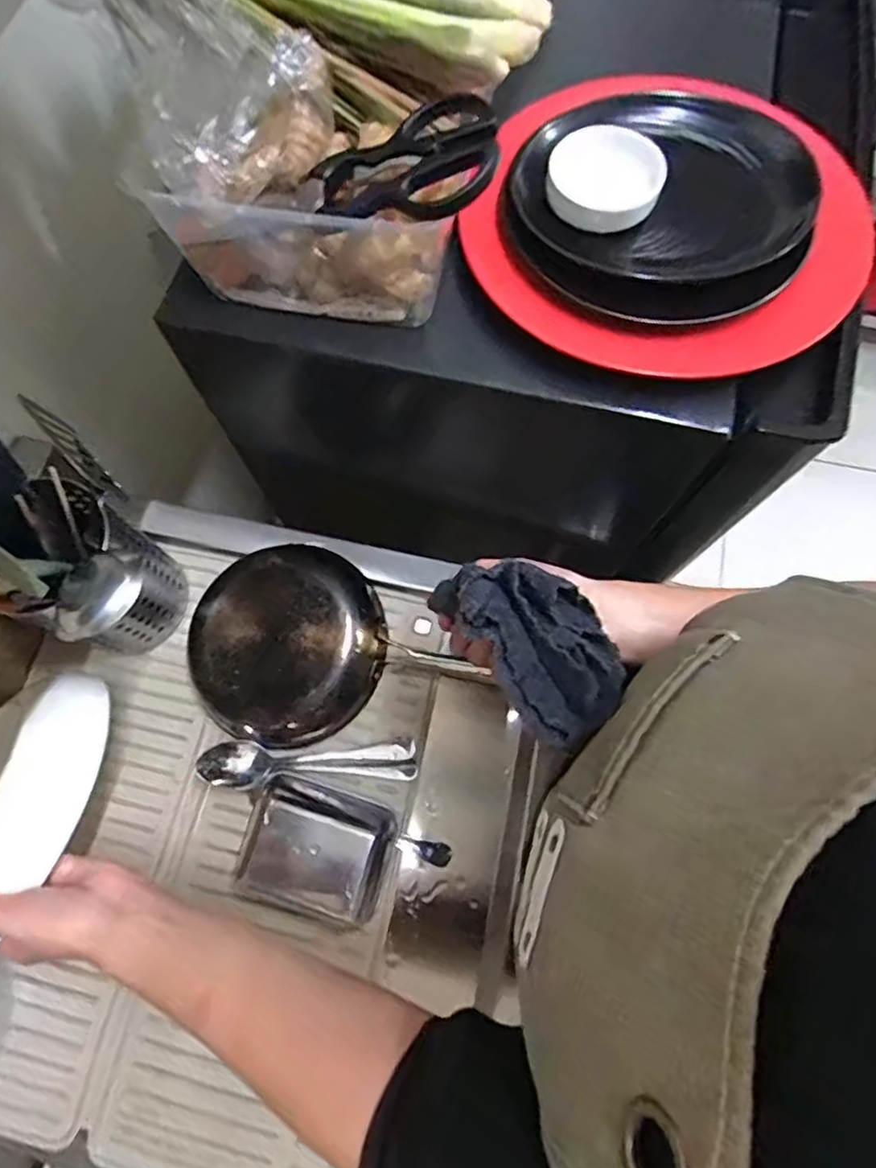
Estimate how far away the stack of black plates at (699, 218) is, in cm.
40.9
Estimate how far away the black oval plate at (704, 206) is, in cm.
41.1
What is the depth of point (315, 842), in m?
0.522
